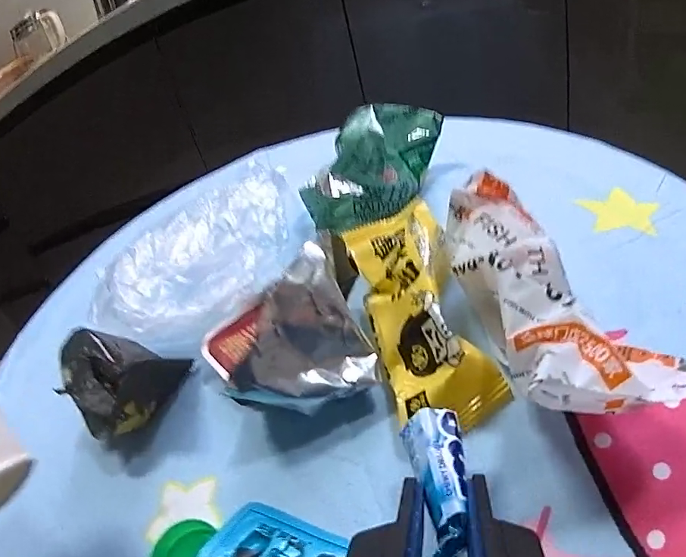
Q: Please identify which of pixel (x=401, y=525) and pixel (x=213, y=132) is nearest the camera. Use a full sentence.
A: Between pixel (x=401, y=525) and pixel (x=213, y=132), the one closer to the camera is pixel (x=401, y=525).
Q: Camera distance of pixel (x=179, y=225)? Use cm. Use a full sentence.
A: From the lens, pixel (x=179, y=225) is about 26.1 centimetres away.
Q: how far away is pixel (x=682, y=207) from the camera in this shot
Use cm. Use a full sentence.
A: Pixel (x=682, y=207) sits 21.7 centimetres from the camera.
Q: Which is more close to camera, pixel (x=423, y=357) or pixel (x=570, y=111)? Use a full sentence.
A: Of pixel (x=423, y=357) and pixel (x=570, y=111), the shallower in depth is pixel (x=423, y=357).
